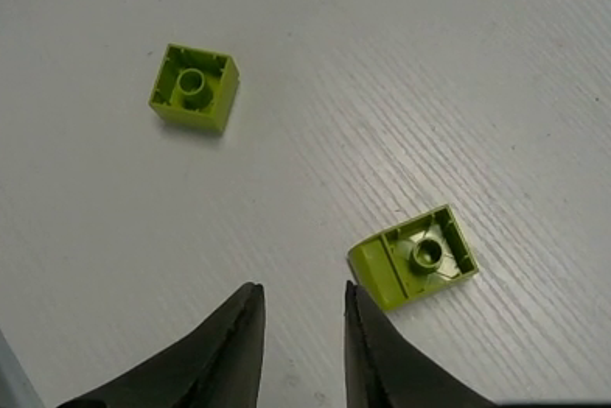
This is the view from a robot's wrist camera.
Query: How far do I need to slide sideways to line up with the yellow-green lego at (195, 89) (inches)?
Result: left: 2.3
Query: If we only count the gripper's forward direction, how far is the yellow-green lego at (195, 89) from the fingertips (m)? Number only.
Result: 0.156
